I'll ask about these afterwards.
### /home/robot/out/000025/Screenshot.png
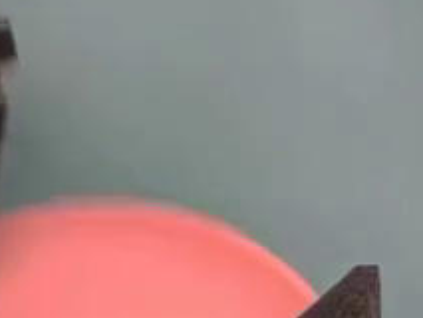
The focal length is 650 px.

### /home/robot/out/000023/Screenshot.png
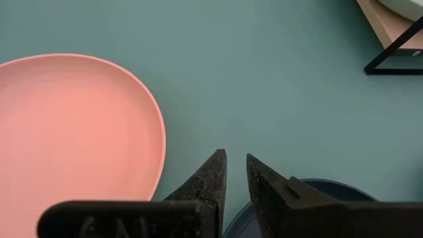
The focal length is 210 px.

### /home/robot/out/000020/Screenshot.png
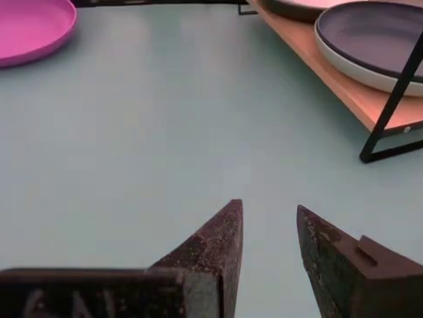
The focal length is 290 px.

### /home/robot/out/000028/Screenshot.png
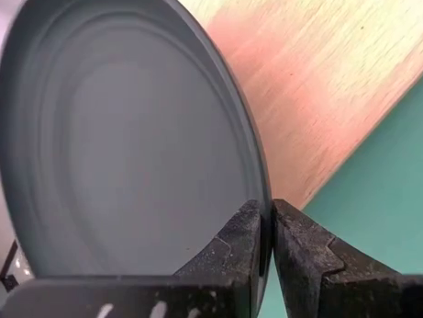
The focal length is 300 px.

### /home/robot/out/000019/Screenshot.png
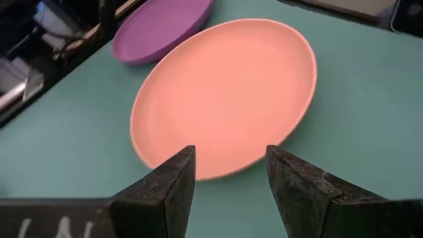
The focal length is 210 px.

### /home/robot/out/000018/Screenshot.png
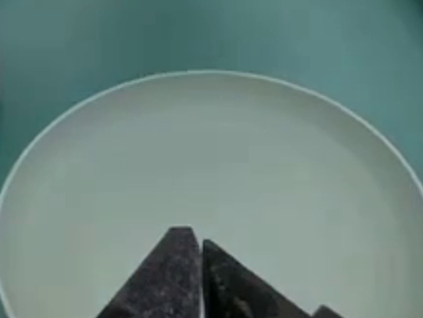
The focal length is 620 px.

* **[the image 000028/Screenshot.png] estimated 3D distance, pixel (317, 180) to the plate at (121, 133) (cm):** 10.8
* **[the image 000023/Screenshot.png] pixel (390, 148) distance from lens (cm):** 24.2
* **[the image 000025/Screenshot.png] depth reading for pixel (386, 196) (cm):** 26.2
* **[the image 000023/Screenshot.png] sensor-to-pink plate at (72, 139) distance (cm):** 19.6
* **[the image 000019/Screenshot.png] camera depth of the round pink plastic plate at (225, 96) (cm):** 23.7
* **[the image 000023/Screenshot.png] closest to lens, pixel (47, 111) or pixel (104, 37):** pixel (47, 111)
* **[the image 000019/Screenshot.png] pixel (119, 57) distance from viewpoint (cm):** 36.0
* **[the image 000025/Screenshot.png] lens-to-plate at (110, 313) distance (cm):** 23.0
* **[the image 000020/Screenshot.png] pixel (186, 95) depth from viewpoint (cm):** 36.2
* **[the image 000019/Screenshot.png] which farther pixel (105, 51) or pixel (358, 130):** pixel (105, 51)
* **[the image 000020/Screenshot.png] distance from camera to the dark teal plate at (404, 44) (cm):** 34.1
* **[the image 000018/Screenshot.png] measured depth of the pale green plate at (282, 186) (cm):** 32.1
